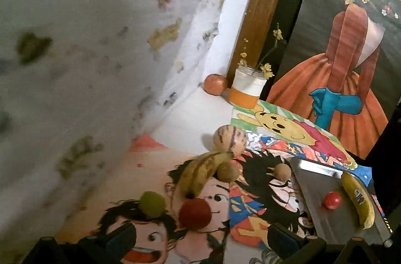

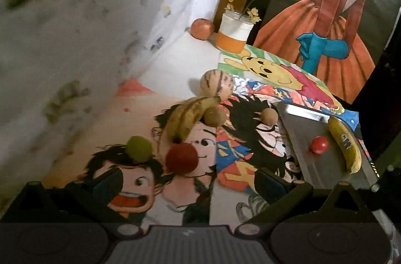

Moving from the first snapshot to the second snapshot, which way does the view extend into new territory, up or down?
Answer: Down
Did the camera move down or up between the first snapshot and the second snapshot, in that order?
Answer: Down
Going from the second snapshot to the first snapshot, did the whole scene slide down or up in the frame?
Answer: Down
